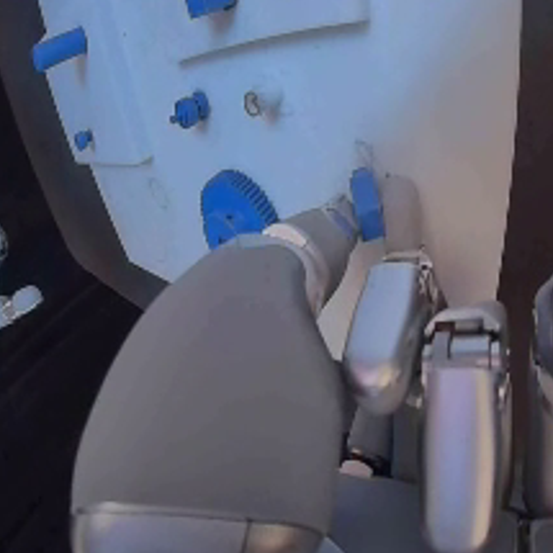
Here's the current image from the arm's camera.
### I'd like the distance from the camera to the spot at pixel (389,101).
4.8 inches

### Camera-to-spot at pixel (371,34) range?
4.5 inches

### Could you figure out which of the spot at pixel (70,191) and the spot at pixel (405,194) is farther away?
the spot at pixel (70,191)

### Taking depth into account, what's the distance between the spot at pixel (389,101) and the spot at pixel (479,163)?
1.6 inches

### Tell me how far it is between the spot at pixel (320,16) and the spot at pixel (500,235).
3.9 inches

### Kindly provide the distance between the spot at pixel (405,194) and the spot at pixel (70,191).
18.8 inches

### Tell me the distance from the camera to the spot at pixel (500,235).
4.7 inches

### depth of the spot at pixel (320,16)
4.6 inches

